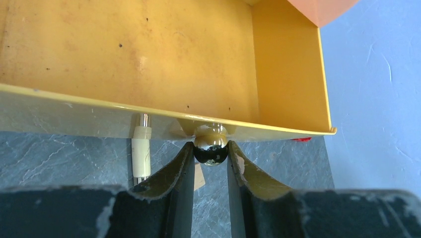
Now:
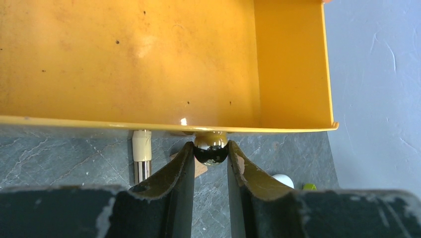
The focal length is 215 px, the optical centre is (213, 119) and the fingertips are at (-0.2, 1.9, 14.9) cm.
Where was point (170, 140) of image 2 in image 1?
[169, 152]
